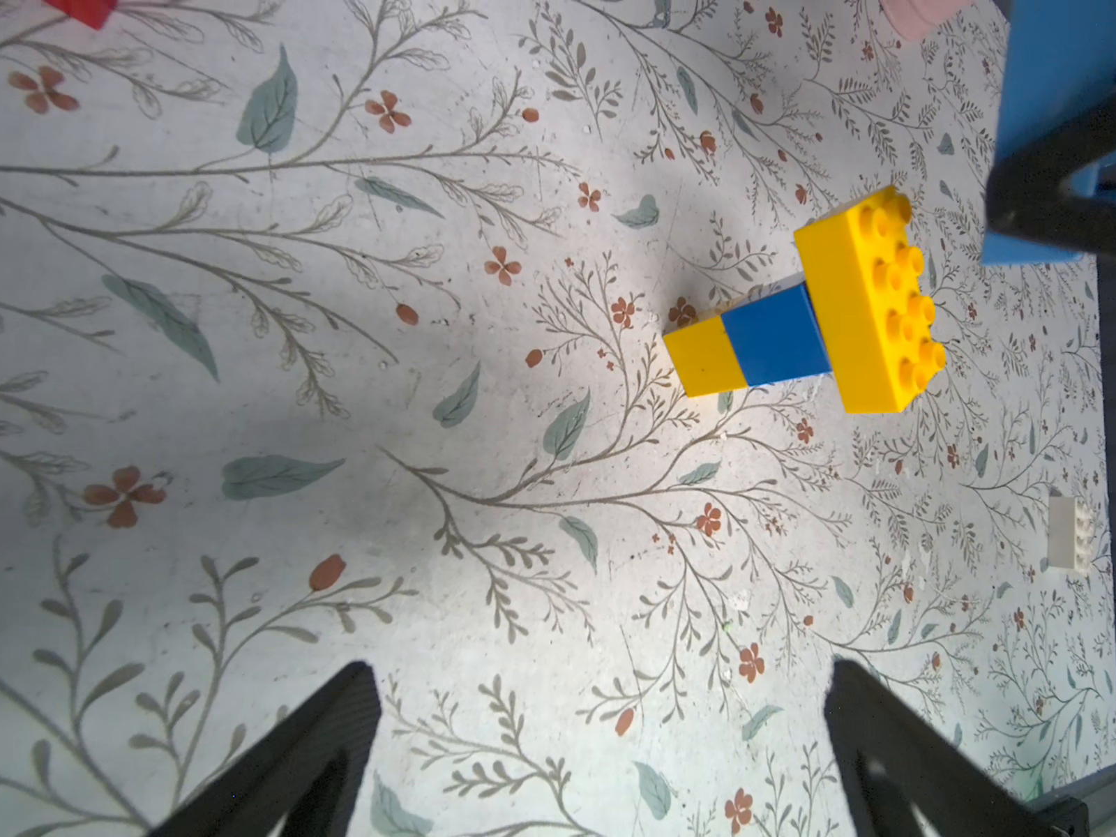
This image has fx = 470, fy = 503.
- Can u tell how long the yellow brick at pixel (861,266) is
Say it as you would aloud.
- six centimetres
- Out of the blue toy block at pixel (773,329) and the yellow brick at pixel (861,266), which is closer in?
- the yellow brick
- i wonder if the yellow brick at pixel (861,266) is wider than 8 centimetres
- nope
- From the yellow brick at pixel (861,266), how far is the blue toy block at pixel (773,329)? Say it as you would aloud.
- four centimetres
